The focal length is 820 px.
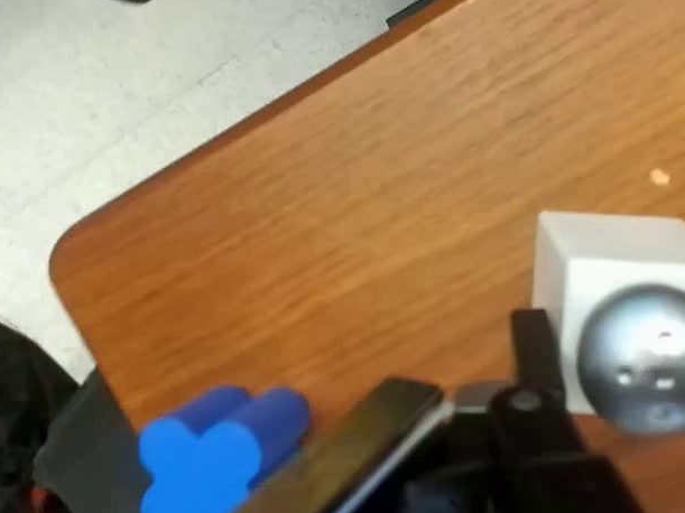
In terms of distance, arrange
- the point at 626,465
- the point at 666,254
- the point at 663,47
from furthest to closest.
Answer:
the point at 663,47, the point at 666,254, the point at 626,465

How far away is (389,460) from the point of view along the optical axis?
0.360 feet

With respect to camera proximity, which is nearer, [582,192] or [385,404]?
[385,404]

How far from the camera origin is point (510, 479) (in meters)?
0.107

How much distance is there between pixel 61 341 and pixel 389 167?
104.9cm

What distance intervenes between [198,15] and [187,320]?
89.7 centimetres

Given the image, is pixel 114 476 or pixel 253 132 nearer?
pixel 253 132

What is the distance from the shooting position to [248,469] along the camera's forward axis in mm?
241

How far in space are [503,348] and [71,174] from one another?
103.4cm

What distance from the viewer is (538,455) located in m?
0.107

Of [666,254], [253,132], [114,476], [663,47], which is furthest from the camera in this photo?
[114,476]

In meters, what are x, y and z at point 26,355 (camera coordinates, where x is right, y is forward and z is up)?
(-0.419, 1.208, -0.136)

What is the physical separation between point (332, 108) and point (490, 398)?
0.163 m

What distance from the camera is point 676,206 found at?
0.239 m

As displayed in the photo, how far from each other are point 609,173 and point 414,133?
2.47 inches

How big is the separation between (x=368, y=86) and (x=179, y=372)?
0.118 m

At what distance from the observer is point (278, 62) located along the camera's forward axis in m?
1.098

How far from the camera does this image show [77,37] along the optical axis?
1171 millimetres

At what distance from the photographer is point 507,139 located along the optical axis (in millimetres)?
253

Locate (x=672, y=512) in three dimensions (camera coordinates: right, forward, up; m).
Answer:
(0.037, 0.088, -0.029)

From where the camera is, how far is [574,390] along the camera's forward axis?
15.2 centimetres

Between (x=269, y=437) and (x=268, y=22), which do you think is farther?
(x=268, y=22)

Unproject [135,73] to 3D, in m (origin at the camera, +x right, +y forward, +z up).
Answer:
(-0.265, 1.155, 0.240)
